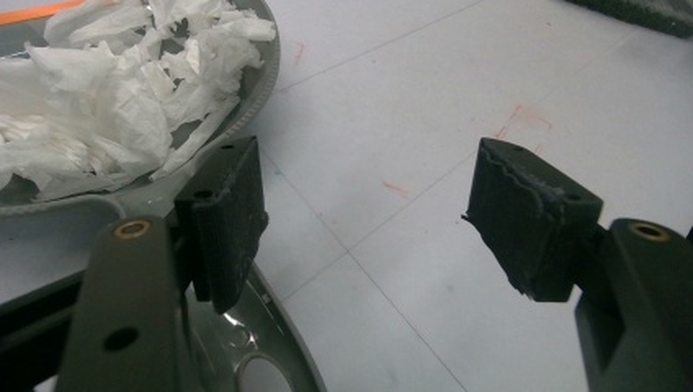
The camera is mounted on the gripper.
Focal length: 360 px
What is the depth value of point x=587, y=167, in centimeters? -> Point x=587, y=167 sits 20.5 cm from the camera.
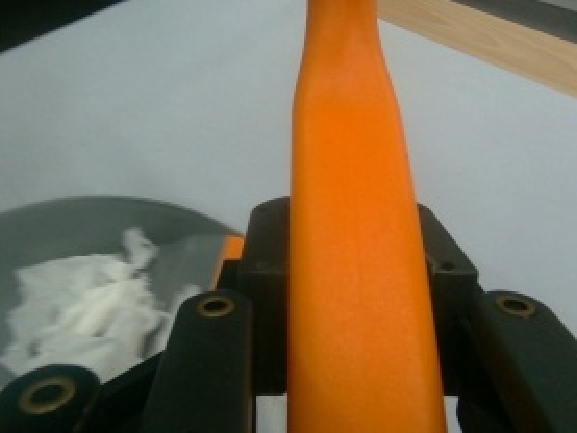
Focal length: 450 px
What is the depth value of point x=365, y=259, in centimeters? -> Point x=365, y=259 sits 7.6 cm from the camera.
